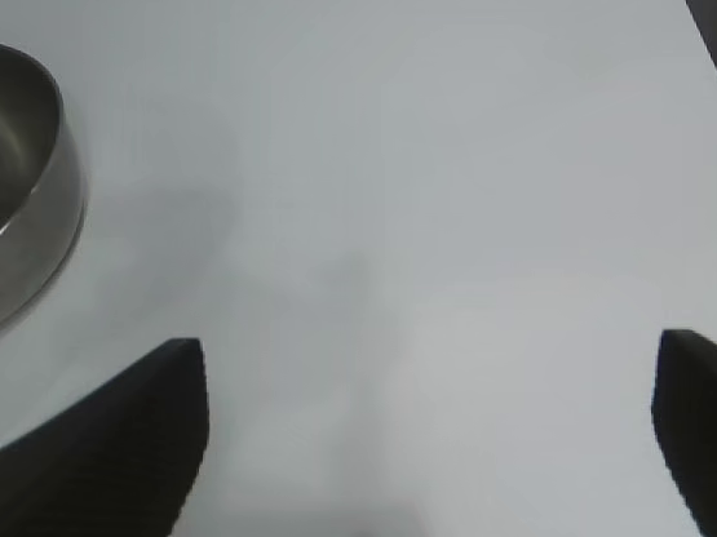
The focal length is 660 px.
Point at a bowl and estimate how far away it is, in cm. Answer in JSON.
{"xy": [41, 181], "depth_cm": 33.7}
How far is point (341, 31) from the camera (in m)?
0.513
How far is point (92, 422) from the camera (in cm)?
8.8
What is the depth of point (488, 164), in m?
0.422
